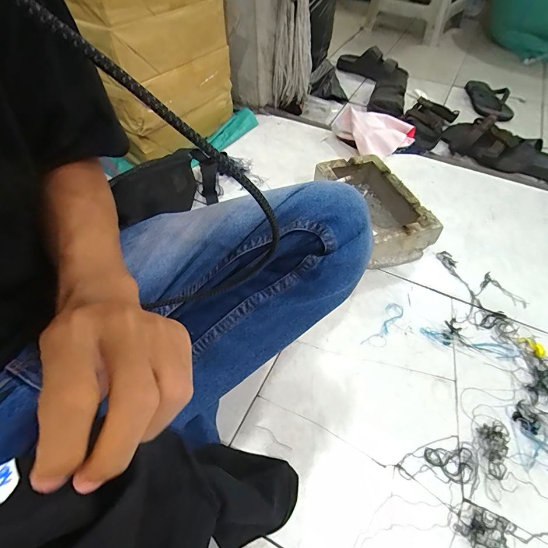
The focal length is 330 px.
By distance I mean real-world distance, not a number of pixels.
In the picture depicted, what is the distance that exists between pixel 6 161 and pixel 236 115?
67.4cm

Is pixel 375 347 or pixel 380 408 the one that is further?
pixel 375 347

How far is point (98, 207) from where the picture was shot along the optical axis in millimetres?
310

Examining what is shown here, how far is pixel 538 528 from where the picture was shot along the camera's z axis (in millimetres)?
352

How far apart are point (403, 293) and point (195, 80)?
0.592 meters

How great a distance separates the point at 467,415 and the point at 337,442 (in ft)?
0.570

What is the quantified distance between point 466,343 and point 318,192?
1.124 ft

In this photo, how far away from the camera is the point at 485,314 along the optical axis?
0.509m

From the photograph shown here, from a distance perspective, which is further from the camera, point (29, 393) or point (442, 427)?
point (442, 427)

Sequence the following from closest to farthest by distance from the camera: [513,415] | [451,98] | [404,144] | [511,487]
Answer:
[511,487] < [513,415] < [404,144] < [451,98]

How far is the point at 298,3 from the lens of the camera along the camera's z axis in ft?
2.420

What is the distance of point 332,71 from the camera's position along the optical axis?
1111 mm

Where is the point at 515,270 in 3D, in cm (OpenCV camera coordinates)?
(40.8, -0.6, 55.8)

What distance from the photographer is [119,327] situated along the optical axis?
0.166m

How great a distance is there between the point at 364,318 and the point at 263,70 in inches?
27.13

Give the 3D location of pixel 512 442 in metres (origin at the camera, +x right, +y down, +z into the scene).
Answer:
(0.290, 0.205, 0.400)

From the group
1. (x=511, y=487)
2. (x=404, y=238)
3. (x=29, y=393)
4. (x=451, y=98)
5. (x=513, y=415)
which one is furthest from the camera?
(x=451, y=98)

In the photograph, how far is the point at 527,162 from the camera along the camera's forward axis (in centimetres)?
85.7

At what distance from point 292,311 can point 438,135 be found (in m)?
0.918

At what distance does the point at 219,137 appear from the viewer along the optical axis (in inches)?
31.03

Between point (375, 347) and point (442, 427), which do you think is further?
point (375, 347)

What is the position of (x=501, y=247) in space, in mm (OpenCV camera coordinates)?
(411, -48, 597)

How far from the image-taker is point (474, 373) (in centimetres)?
45.5
